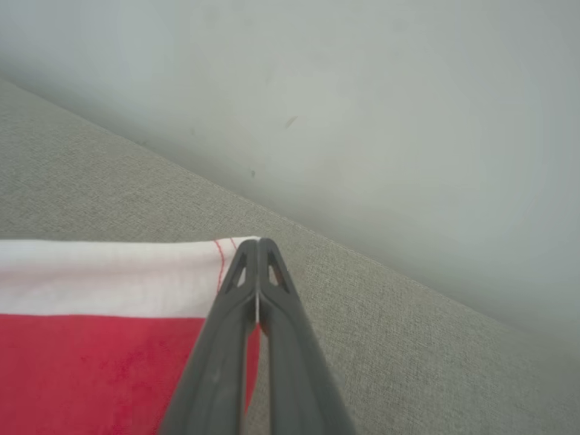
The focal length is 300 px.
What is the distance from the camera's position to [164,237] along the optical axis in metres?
0.187

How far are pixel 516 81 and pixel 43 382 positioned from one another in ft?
1.150

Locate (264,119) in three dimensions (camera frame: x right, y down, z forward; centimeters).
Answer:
(-2.8, -10.5, 32.2)

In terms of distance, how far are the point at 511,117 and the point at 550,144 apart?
38 millimetres

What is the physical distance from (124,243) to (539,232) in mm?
353

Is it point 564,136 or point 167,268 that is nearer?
point 167,268

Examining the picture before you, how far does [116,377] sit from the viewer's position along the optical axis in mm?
137

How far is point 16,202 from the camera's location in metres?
0.176

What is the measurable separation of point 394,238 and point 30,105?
0.388m

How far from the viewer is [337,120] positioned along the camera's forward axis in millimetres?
293

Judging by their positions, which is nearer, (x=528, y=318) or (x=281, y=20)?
(x=281, y=20)

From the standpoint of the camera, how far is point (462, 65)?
23.2cm

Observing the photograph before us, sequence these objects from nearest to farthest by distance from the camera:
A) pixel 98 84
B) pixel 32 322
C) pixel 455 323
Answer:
1. pixel 32 322
2. pixel 455 323
3. pixel 98 84

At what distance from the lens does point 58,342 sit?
141 millimetres

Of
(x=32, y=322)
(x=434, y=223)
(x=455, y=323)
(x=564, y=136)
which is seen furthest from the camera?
(x=434, y=223)

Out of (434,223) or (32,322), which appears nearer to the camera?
(32,322)

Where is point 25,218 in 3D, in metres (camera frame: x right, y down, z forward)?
(-0.166, 0.000, 0.170)

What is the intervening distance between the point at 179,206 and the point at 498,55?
0.820ft

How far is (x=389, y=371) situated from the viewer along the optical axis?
163mm

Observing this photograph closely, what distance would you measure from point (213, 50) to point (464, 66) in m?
0.221

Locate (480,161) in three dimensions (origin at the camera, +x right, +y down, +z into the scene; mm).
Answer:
(164, -48, 268)

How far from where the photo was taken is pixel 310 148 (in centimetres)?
32.4

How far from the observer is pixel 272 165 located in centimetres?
35.8
